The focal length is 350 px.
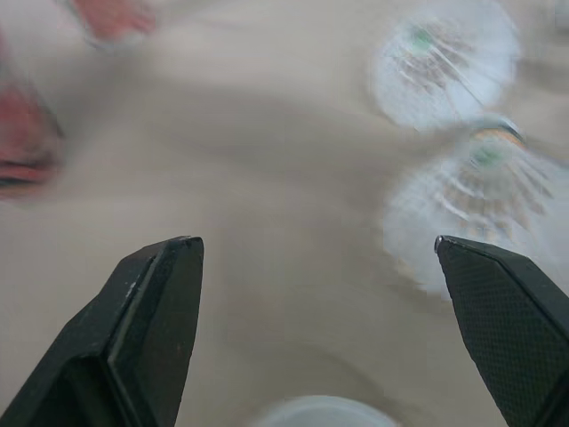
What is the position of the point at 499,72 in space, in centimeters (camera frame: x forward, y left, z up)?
(17.6, -11.0, 7.3)

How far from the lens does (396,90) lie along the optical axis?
197mm

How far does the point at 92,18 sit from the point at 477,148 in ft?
1.057

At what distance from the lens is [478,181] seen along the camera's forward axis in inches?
5.91

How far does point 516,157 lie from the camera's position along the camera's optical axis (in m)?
0.152

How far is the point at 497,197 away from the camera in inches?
5.69

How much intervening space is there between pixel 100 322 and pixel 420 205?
0.430 ft

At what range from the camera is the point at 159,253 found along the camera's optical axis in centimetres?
7.5

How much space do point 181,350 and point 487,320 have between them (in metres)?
0.068

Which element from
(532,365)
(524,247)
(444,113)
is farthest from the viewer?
(444,113)

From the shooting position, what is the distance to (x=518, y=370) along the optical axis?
6.6 centimetres

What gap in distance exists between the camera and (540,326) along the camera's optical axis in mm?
60

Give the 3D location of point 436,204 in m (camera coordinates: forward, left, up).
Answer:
(0.149, -0.066, 0.004)

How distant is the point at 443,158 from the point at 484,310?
0.101 m

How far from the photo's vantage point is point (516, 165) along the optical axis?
0.150 metres

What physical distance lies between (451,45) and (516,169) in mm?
83

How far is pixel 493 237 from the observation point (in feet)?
0.438

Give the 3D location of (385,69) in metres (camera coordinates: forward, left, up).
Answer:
(0.208, -0.060, 0.087)

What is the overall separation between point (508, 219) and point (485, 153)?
36 millimetres

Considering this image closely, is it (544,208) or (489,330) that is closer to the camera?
(489,330)

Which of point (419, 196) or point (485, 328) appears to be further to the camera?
point (419, 196)

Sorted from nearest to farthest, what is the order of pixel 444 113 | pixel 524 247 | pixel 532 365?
pixel 532 365, pixel 524 247, pixel 444 113

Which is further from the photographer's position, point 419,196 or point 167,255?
point 419,196
